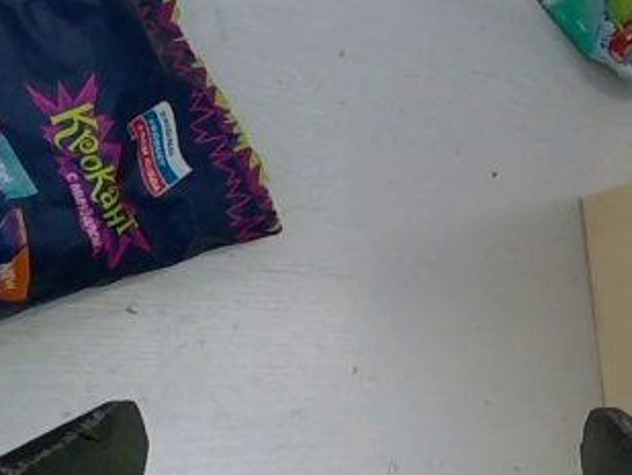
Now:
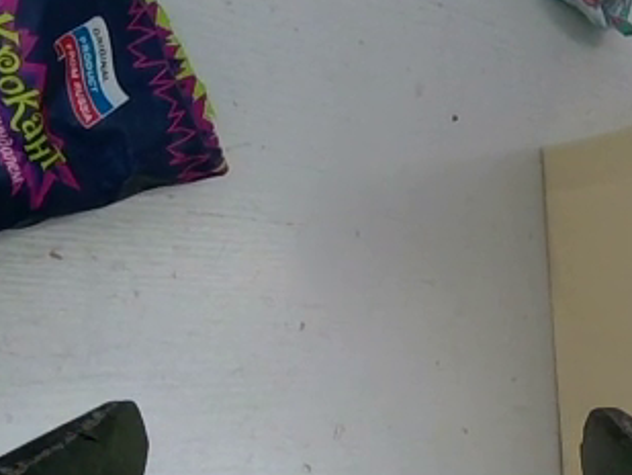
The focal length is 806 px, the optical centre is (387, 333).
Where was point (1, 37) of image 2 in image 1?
[82, 124]
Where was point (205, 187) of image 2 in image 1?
[262, 246]
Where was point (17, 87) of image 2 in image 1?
[96, 164]
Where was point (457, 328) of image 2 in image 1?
[504, 370]
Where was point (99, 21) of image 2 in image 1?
[165, 105]
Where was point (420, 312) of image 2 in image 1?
[467, 355]
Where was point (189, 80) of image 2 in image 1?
[245, 152]
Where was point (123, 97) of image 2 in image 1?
[187, 169]
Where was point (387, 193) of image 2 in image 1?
[432, 245]
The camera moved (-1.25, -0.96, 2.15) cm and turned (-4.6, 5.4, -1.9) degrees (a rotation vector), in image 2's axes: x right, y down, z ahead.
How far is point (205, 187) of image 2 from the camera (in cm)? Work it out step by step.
In image 1: (262, 246)
Lens distortion: small
Without the rotation = (262, 246) rotated by (4.6, -5.4, 1.9) degrees = (185, 172)
Parallax in x = 185 - 205 = -20 px
Pixels from centre = 185 - 387 = -202 px
Depth = (focal length × move right - pixels from centre × move ahead) / parallax = (806 × (-1.25) - (-202) × 2.15) / (-20) = (-1007.5 - (-434.3)) / (-20) = -573.2 / (-20) = 28.7 cm
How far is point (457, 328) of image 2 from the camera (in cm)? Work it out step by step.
In image 1: (504, 370)
Lens distortion: small
Without the rotation = (504, 370) rotated by (4.6, -5.4, 1.9) degrees = (427, 308)
Parallax in x = 427 - 457 = -30 px
Pixels from centre = 427 - 387 = 40 px
Depth = (focal length × move right - pixels from centre × move ahead) / parallax = (806 × (-1.25) - 40 × 2.15) / (-30) = (-1007.5 - 86) / (-30) = -1093.5 / (-30) = 36.5 cm
